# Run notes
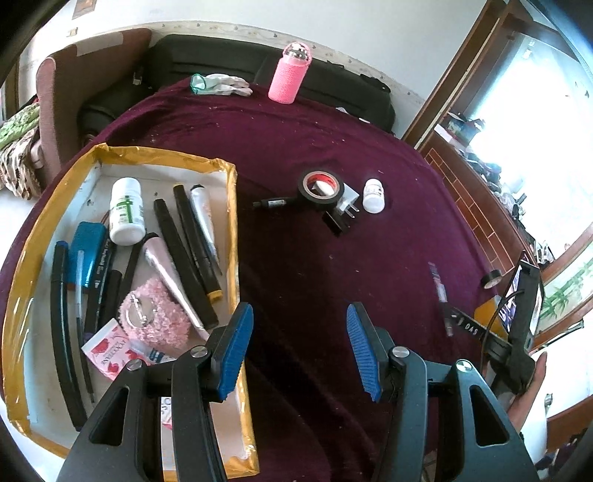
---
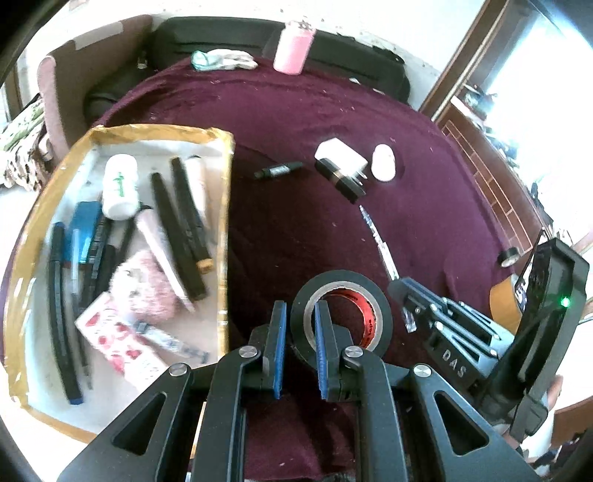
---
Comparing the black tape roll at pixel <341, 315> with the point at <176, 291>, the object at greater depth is the black tape roll at pixel <341, 315>.
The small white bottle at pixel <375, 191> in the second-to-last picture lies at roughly 34.3 cm from the camera.
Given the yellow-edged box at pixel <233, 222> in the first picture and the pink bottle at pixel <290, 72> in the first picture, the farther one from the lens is the pink bottle.
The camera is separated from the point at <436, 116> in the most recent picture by 129.4 cm.
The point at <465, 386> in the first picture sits 5.1 cm from the camera.
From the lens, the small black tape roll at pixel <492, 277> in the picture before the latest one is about 35.7 cm away.
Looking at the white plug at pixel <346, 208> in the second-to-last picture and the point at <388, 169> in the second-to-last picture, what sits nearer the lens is the white plug at pixel <346, 208> in the second-to-last picture.
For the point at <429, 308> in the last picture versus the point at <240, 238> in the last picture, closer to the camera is the point at <429, 308> in the last picture.
